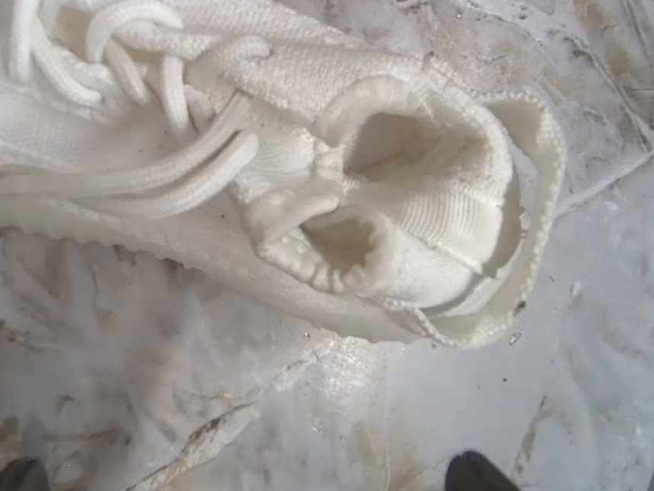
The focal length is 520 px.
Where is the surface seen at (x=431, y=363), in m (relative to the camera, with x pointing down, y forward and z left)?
(0.039, 0.202, -0.036)

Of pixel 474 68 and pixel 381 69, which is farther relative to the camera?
pixel 474 68

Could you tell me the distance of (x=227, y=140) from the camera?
4.02 inches

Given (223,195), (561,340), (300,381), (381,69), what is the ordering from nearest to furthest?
1. (381,69)
2. (223,195)
3. (300,381)
4. (561,340)

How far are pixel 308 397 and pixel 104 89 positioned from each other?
0.394 ft

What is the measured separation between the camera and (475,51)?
19.6cm

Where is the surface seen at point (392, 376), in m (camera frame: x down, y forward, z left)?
(0.043, 0.197, -0.021)

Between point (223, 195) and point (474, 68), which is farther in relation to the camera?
point (474, 68)

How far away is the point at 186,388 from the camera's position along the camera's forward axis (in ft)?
0.566

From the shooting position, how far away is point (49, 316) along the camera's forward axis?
0.511 feet

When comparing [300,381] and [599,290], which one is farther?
[599,290]

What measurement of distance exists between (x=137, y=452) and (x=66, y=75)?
0.117m

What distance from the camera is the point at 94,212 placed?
0.132 meters

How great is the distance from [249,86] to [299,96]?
0.43 inches

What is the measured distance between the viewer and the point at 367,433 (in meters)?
0.196

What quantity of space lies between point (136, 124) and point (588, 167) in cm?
17.6

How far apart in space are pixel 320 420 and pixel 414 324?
7.4 cm

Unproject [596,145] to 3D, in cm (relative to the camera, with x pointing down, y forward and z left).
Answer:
(-3.7, 21.6, -10.2)

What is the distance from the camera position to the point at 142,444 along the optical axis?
0.170 metres

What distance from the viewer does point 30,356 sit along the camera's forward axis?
0.509ft

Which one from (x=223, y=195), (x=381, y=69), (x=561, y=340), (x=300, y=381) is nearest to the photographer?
(x=381, y=69)

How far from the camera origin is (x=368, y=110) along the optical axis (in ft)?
0.368

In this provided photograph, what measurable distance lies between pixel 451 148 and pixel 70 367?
13.0cm
